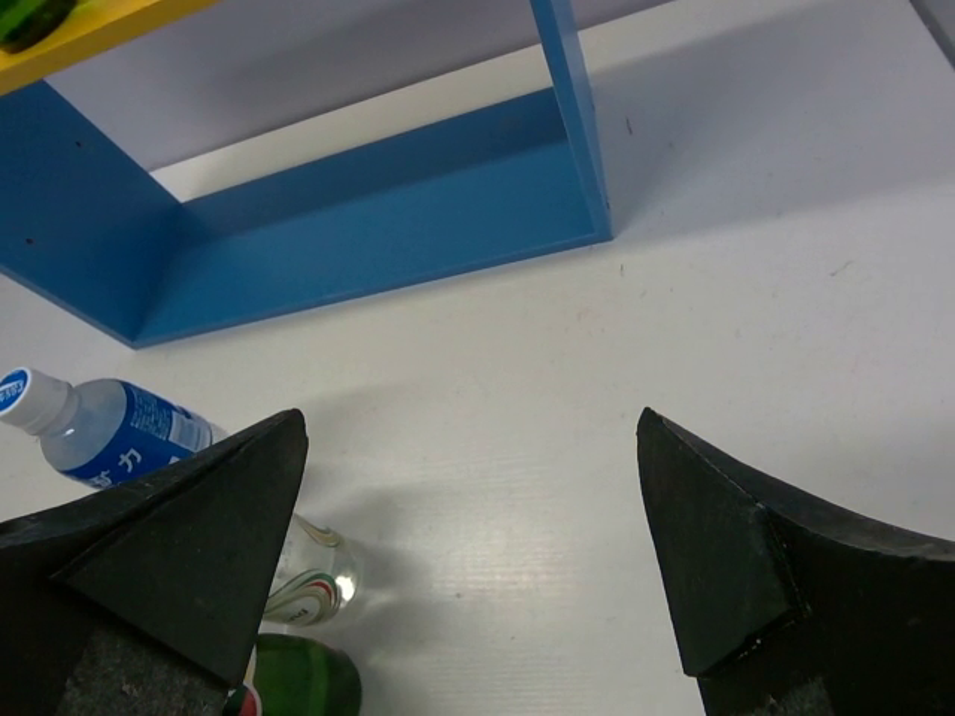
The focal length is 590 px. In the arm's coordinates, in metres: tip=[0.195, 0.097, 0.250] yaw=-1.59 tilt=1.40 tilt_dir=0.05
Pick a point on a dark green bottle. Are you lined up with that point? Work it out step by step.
Dark green bottle: at (32, 30)
Going straight down, the gripper lands at: (624, 576)
Offset right in the image ≈ -0.276 m
Offset up in the image ≈ 0.277 m
Image right, in the arm's axes = (cos(yaw), sin(yaw)) = (cos(-1.59), sin(-1.59)) = (-0.019, -1.000)
Image up, in the arm's axes = (-sin(yaw), cos(yaw)) = (1.000, -0.019)
Move = offset right · image right + offset up · image up = -0.276 · (-0.019, -1.000) + 0.277 · (1.000, -0.019) = (0.282, 0.271) m
Target = tip + move = (0.195, 0.097) + (0.282, 0.271) = (0.477, 0.368) m
Length of the move = √(0.282² + 0.271²) = 0.391 m
Lined up (within 0.02 m)? 0.391 ≥ 0.02, so no
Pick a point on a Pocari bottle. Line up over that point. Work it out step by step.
Pocari bottle: at (108, 431)
Going straight down, the gripper lands at: (624, 576)
Offset right in the image ≈ -0.255 m
Offset up in the image ≈ 0.062 m
Image right, in the arm's axes = (cos(yaw), sin(yaw)) = (cos(-1.59), sin(-1.59)) = (-0.019, -1.000)
Image up, in the arm's axes = (-sin(yaw), cos(yaw)) = (1.000, -0.019)
Move = offset right · image right + offset up · image up = -0.255 · (-0.019, -1.000) + 0.062 · (1.000, -0.019) = (0.067, 0.254) m
Target = tip + move = (0.195, 0.097) + (0.067, 0.254) = (0.262, 0.351) m
Length of the move = √(0.067² + 0.254²) = 0.263 m
Lined up already (within 0.02 m)? 0.263 ≥ 0.02, so no
